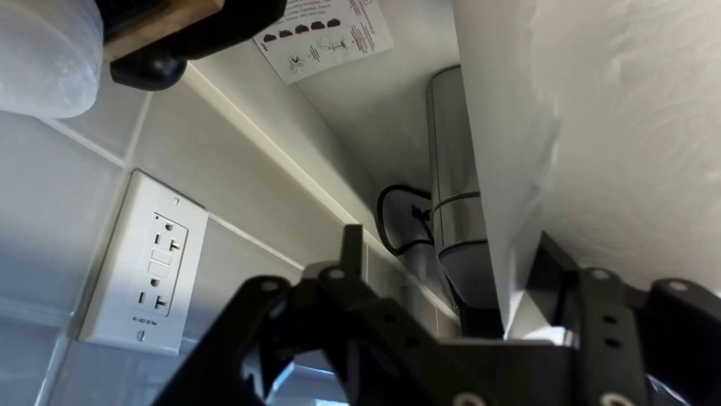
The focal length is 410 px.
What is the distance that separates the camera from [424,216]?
2.388 feet

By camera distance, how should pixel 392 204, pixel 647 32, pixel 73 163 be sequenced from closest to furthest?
pixel 647 32 < pixel 73 163 < pixel 392 204

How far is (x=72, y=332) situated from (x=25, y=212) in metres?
0.071

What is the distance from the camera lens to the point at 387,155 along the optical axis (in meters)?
0.621

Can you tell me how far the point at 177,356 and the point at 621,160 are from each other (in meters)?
0.295

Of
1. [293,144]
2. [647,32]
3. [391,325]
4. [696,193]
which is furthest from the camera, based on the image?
[293,144]

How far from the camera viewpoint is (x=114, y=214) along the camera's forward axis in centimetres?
26.8

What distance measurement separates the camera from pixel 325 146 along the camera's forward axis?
21.36 inches

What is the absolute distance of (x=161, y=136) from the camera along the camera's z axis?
31.3cm

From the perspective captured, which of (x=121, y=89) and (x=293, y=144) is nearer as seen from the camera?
(x=121, y=89)

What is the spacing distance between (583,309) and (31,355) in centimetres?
25.9

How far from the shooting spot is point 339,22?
1.344 ft

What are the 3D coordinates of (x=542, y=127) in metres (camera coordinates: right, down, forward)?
(0.077, -0.034, 0.179)

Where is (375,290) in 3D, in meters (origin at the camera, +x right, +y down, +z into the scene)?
(0.019, 0.132, 0.643)

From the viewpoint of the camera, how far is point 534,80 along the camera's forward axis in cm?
19.1

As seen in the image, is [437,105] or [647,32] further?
[437,105]

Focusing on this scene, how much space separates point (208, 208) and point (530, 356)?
30.6 cm

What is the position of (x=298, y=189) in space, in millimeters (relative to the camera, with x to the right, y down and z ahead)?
(-77, -19, 486)

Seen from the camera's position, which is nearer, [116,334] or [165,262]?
[116,334]

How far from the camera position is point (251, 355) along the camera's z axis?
89 mm

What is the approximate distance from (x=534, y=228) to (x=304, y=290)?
0.094 m

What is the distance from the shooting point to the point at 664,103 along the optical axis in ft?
0.512

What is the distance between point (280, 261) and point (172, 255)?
14.2 cm
